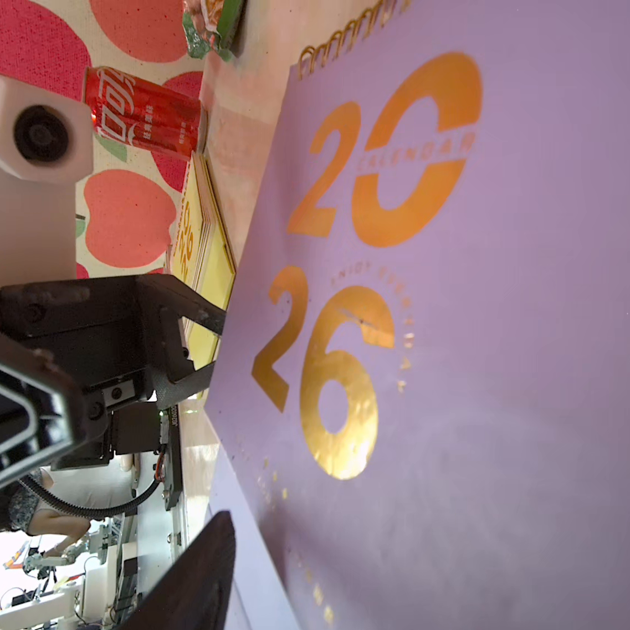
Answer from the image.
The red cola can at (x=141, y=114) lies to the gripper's left.
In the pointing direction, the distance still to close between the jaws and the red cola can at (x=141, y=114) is 36.8 cm.
